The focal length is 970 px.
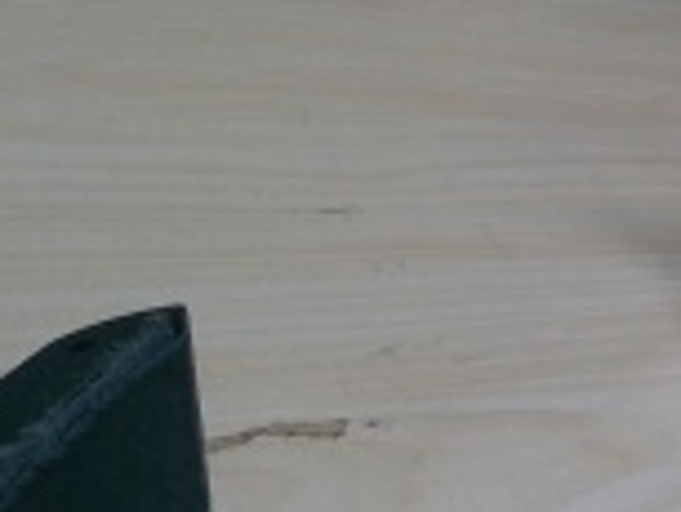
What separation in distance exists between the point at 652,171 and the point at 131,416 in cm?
30.2

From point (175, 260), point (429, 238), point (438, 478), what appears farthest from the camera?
point (429, 238)

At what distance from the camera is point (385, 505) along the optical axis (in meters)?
0.208

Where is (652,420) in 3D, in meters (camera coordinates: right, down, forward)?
(0.081, 0.043, 0.241)

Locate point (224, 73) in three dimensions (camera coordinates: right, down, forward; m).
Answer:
(-0.037, -0.062, 0.347)

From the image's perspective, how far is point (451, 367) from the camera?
24.5cm

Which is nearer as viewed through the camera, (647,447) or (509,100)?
(647,447)

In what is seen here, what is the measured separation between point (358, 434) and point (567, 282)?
0.093 m

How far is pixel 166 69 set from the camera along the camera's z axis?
0.341m

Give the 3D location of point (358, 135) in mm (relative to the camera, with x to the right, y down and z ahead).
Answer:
(7, -40, 330)

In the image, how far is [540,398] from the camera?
241mm

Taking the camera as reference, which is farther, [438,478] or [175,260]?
[175,260]

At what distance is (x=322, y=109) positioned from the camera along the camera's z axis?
1.111 ft

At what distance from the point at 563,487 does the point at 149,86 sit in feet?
0.622

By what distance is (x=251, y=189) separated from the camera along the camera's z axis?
29.5cm

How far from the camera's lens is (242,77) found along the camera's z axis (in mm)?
347

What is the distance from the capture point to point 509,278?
280 mm

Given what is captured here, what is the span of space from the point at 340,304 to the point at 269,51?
0.141m

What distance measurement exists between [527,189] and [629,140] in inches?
2.74

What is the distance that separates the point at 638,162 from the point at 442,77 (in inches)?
3.25

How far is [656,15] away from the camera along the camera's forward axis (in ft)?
1.594

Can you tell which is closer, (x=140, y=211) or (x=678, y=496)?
(x=678, y=496)

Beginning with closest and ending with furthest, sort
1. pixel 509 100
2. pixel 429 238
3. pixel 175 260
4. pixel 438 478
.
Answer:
pixel 438 478 < pixel 175 260 < pixel 429 238 < pixel 509 100
